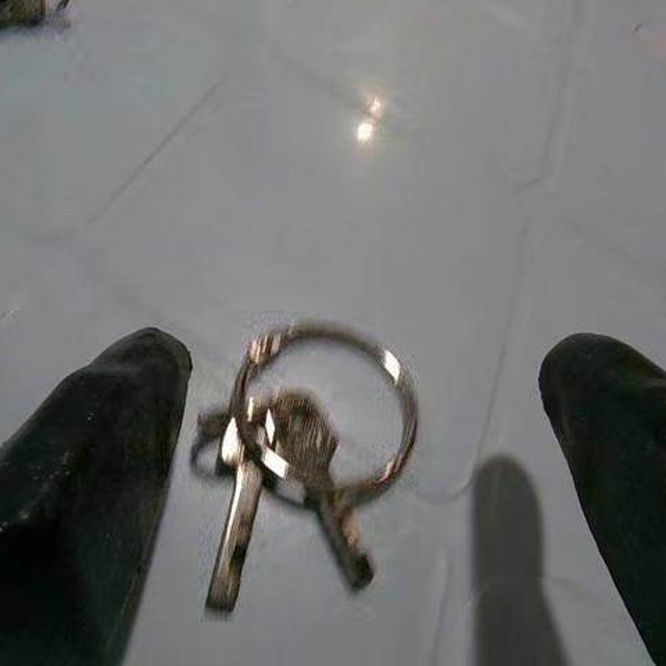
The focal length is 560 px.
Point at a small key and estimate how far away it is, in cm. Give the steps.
Location: (249, 472)
Endpoints: (228, 610), (242, 446)
Size in pixels = sqrt((242 - 228)^2 + (610 - 446)^2) = 165 px
Actual size ≈ 3.1 cm
Depth = focal length * actual size / size in pixels = 560 * 3.1 / 165 = 10.5 cm
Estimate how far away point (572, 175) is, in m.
0.194
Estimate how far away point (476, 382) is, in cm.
13.9
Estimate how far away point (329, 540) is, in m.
0.110
